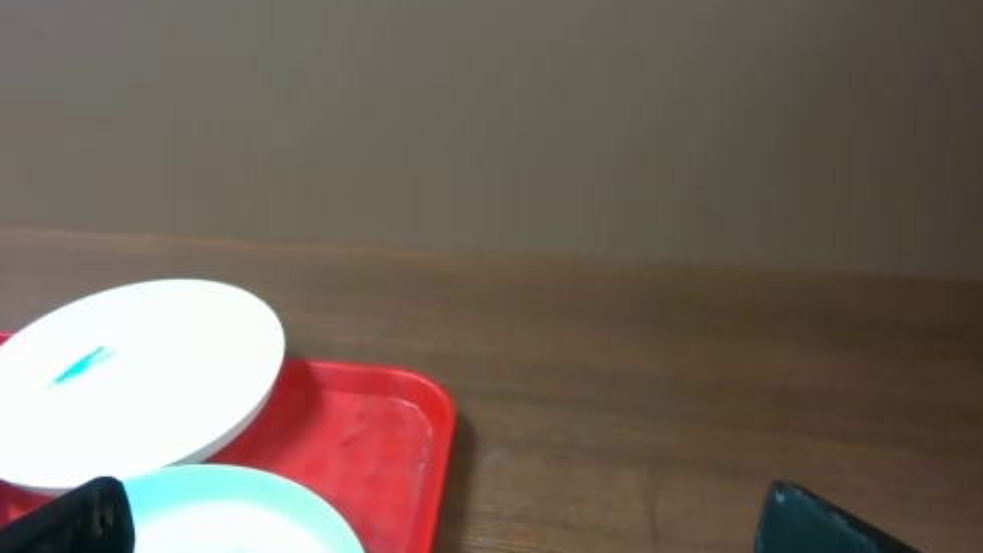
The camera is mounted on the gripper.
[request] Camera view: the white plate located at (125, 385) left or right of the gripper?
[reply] left
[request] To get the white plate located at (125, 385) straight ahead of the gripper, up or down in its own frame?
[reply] down
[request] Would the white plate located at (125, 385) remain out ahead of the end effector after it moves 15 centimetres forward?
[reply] yes
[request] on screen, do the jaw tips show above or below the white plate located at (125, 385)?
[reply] below
